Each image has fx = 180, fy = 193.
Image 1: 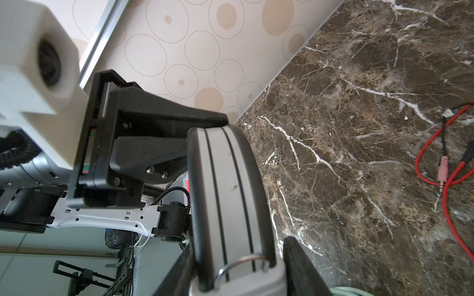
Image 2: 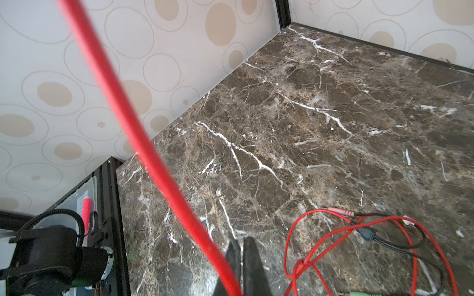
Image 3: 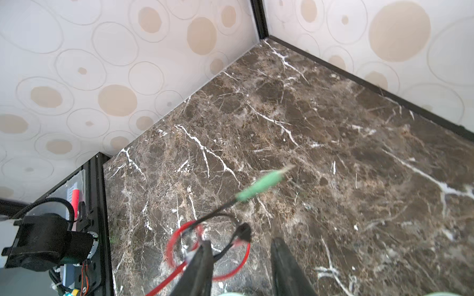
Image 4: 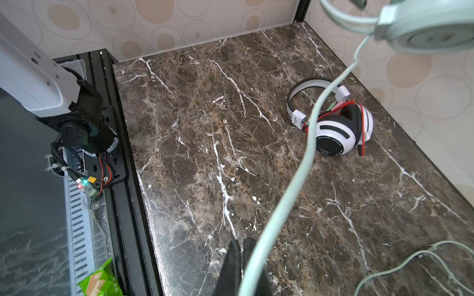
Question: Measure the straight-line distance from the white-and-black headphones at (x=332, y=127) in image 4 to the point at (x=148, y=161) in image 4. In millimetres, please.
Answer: Approx. 419 millimetres.

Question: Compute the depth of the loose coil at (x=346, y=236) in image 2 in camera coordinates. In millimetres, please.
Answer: Approx. 254 millimetres.

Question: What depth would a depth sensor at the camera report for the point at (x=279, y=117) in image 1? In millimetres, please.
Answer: Approx. 499 millimetres.

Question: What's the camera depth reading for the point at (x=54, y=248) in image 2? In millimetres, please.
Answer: Approx. 297 millimetres.

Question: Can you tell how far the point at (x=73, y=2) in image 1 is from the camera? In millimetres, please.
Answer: Approx. 411 millimetres.

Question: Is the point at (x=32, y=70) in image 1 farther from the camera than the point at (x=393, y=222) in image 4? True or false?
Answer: False.

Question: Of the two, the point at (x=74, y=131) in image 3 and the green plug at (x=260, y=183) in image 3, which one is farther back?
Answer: The point at (x=74, y=131) in image 3.

